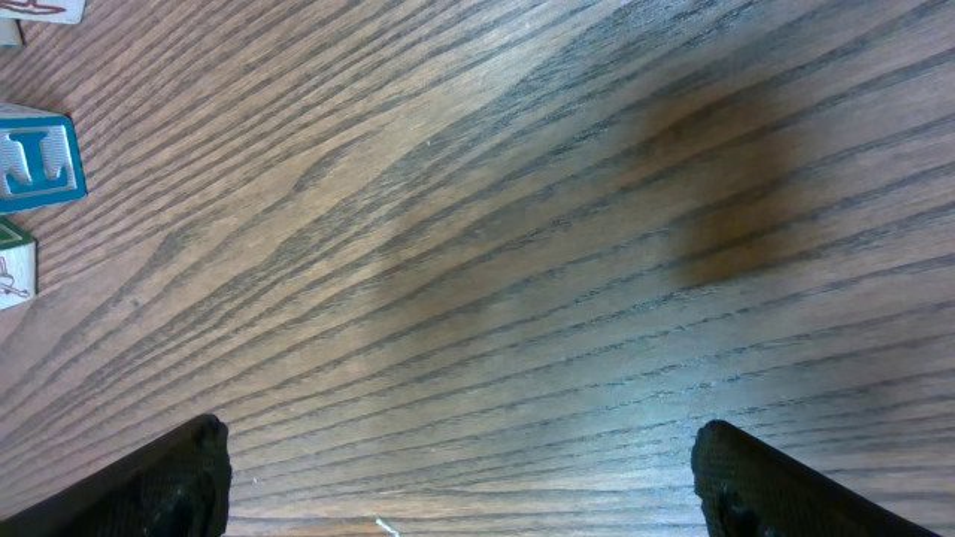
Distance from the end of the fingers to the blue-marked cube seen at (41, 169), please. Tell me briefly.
My estimate: 6.8 inches.
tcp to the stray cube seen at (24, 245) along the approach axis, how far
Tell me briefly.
4.2 inches.
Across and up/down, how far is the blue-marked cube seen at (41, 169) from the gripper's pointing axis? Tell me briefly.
The gripper should go 5.7 inches left and 1.3 inches up.
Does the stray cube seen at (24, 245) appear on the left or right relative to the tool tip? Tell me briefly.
Should be left.
